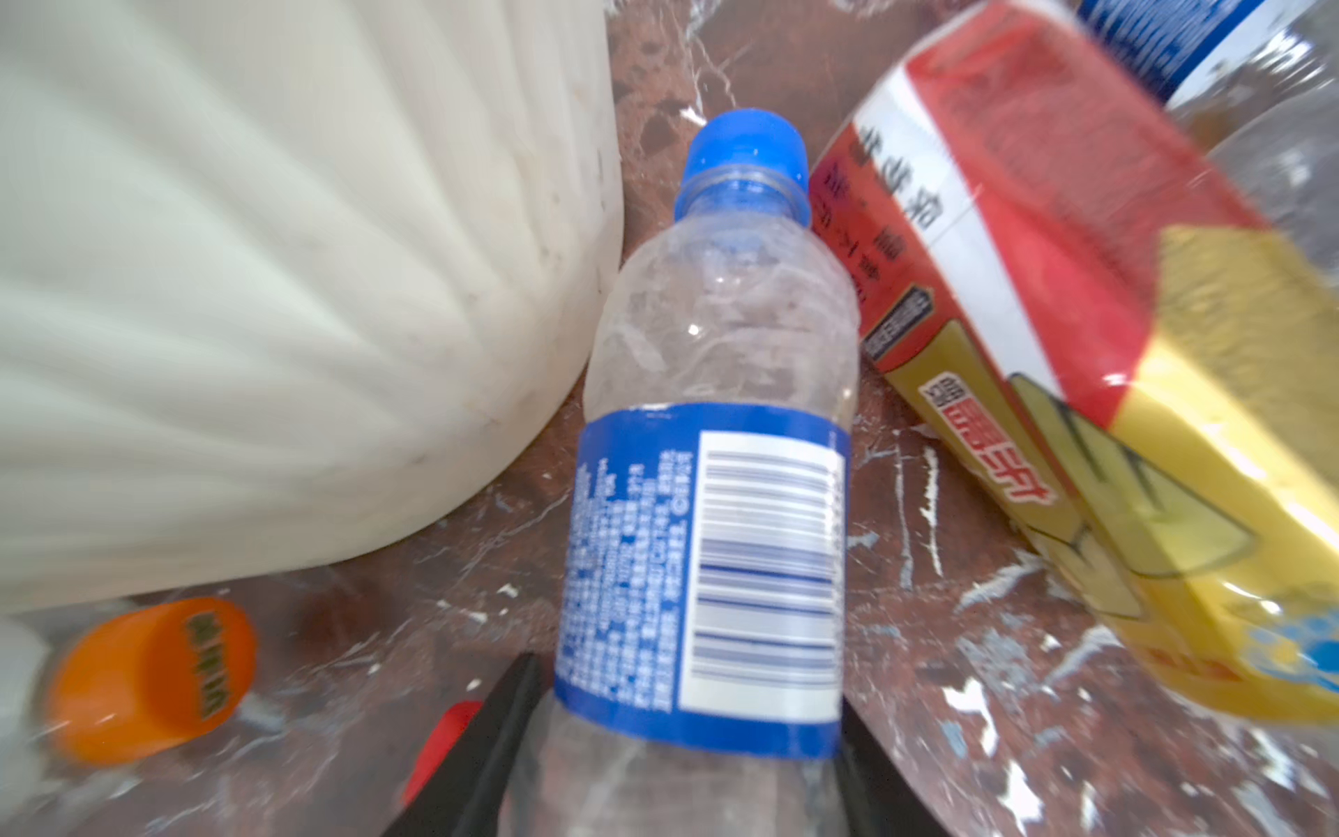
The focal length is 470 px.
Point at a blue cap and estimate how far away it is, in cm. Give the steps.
Pixel: (746, 137)
Edges: (685, 165), (806, 155)
Size in the image = √((806 − 685)² + (165 − 155)²) = 121 px
True size ≈ 2.6 cm
Distance from the camera = focal length × true size / size in the image = 470 × 2.6 / 121 = 10.1 cm
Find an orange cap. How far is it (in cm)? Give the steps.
Pixel: (150, 681)
Edges: (129, 614), (173, 746)
Size in the image = √((173 − 129)² + (746 − 614)²) = 139 px
True size ≈ 2.9 cm
Distance from the camera = focal length × true size / size in the image = 470 × 2.9 / 139 = 9.8 cm
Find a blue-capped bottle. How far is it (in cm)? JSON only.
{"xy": [681, 736], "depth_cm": 5.7}
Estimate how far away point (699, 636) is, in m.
0.06
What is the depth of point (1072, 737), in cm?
12.5
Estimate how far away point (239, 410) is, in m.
0.06
